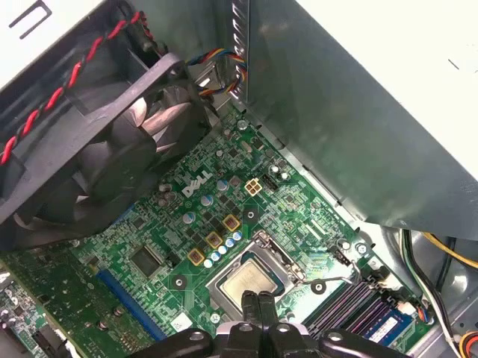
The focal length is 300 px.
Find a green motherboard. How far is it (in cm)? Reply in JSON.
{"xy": [233, 216], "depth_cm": 22.2}
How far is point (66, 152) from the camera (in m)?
0.088
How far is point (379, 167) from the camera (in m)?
0.134
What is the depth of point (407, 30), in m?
0.091
